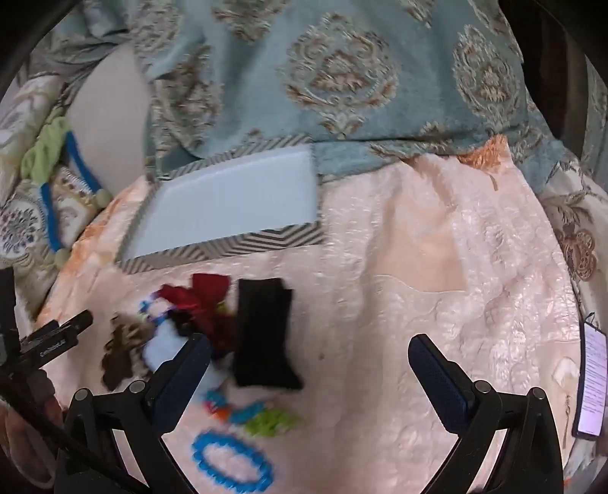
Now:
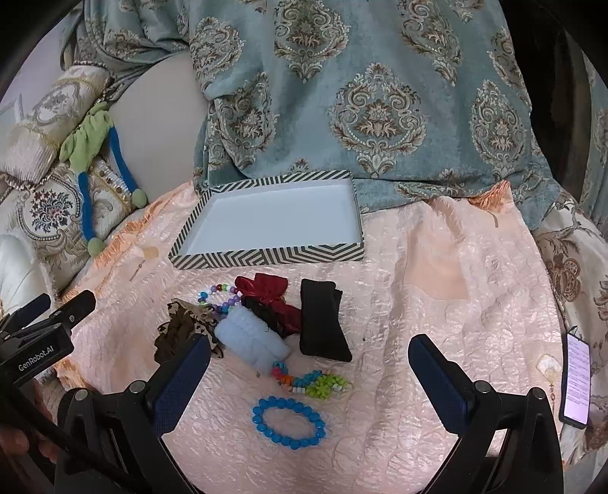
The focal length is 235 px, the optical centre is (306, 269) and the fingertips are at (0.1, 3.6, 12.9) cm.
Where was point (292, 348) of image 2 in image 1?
[227, 373]
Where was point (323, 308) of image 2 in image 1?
[263, 318]
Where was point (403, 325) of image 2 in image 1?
[374, 336]
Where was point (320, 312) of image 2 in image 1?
[258, 324]
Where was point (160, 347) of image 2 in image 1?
[102, 370]
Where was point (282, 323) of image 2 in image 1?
[216, 341]
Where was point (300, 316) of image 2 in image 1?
[236, 329]
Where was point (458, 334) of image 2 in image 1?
[454, 342]
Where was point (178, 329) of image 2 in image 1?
[115, 350]
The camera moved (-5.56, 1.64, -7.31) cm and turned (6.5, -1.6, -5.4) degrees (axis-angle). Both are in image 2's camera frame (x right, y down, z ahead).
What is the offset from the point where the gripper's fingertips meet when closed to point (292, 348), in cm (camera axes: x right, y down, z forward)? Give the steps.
Match in image 1: (227, 373)
Lens distortion: too large to triangulate
Depth by eye ≈ 25.4 cm
Right of the camera ≈ -1.6 cm
Down from the camera ≈ 8.9 cm
Offset = (right, down, depth) - fingertips = (-1.6, 8.9, 25.4) - (0.1, 3.6, 12.9) = (-1.7, 5.3, 12.5) cm
Is that point where the fingertips would close? no
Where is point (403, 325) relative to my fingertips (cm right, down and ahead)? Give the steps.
Match in image 1: (374, 336)
Lens distortion: small
With the camera's turn undone = (374, 336) rotated by (-6.5, 1.6, 5.4) degrees = (376, 373)
Disparity in y = 373 - 325 = 48 px
Pixels from centre = 373 - 269 = 104 px
Depth = (focal length * move down - pixels from centre * move ahead) / disparity = (235 * 1.64 - 104 * (-7.31)) / 48 = (385.4 - (-760.24)) / 48 = 1145.64 / 48 = 23.9 cm
Right of the camera ≈ 10.7 cm
Down from the camera ≈ 6.1 cm
Offset = (right, down, depth) - fingertips = (10.7, 6.1, 23.9) - (0.1, 3.6, 12.9) = (10.6, 2.5, 11.0) cm
Is that point where the fingertips would close? no
